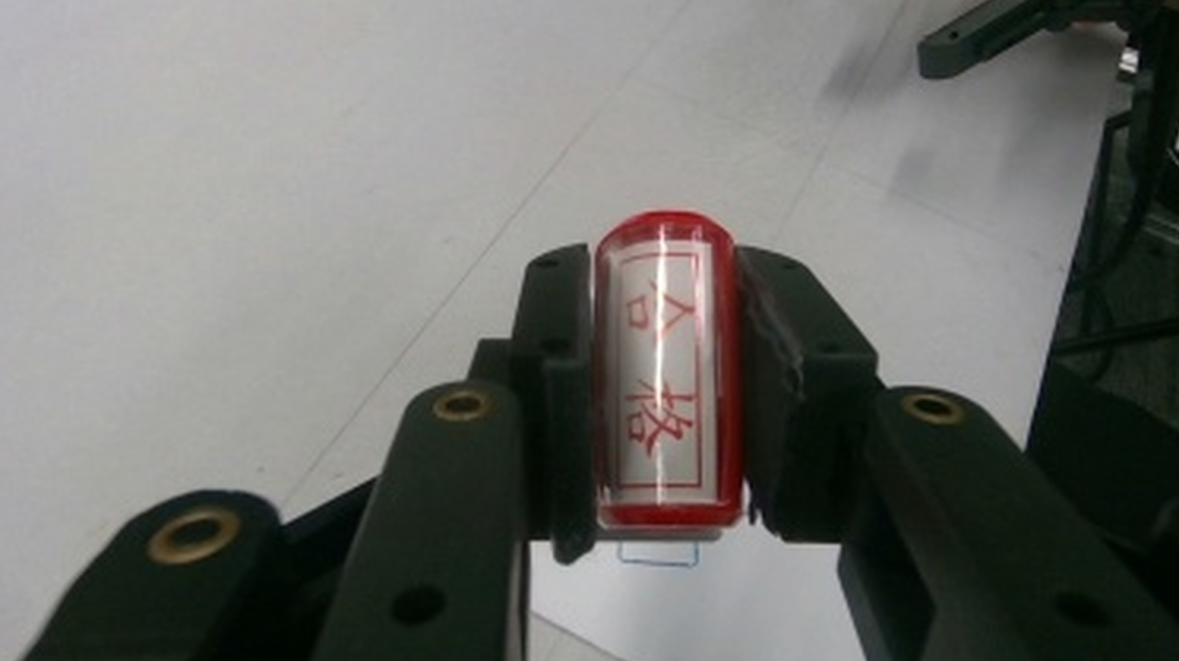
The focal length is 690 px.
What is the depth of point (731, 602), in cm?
20.2
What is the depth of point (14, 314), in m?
0.228
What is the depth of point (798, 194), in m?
0.279
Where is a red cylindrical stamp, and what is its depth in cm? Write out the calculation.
Position in the image: (665, 302)
Endpoints: (668, 213), (668, 526)
Span in the image = 526 - 213 = 313 px
True span ≈ 4.7 cm
Distance = focal length × true span / span in the image = 690 × 4.7 / 313 = 10.4 cm
